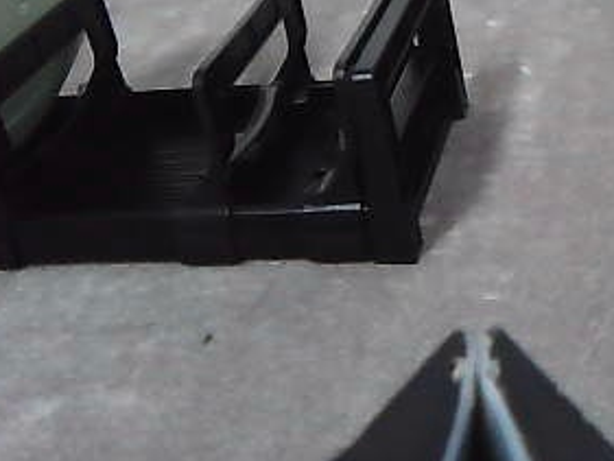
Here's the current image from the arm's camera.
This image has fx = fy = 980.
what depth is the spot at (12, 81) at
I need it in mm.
411
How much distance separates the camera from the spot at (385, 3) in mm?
380
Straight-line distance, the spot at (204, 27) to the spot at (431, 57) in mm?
234
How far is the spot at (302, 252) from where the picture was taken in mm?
381
